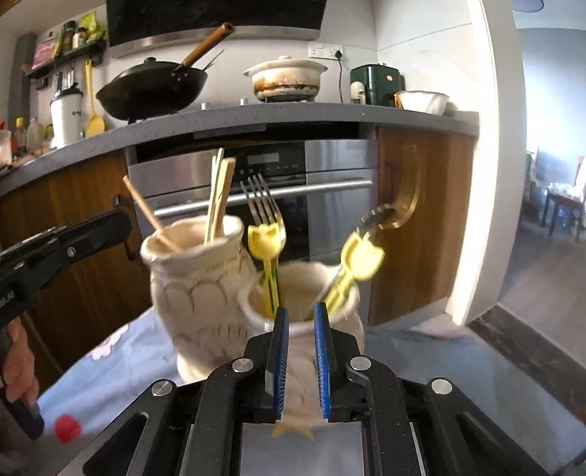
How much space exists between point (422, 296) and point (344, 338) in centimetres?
94.1

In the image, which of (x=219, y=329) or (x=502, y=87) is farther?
(x=502, y=87)

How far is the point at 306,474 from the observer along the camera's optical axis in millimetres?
138

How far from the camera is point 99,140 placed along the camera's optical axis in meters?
0.40

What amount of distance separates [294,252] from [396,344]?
425 mm

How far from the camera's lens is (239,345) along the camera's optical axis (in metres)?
0.17

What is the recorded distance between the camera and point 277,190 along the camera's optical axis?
545mm

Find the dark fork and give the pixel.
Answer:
(262, 204)

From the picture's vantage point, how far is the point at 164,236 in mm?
201

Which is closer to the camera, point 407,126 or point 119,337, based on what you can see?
point 119,337

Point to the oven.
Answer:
[277, 163]

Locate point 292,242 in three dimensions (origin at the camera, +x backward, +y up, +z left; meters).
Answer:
(-0.642, -0.012, 0.001)

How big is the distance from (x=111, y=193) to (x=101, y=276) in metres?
0.20

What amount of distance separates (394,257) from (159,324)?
68.1cm

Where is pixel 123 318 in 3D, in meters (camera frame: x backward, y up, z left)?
(-0.553, -0.199, 0.436)

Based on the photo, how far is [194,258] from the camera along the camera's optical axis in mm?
160

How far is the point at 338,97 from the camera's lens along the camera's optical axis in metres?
1.09

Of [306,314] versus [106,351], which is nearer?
[306,314]

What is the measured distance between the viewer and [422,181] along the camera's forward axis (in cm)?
70.9
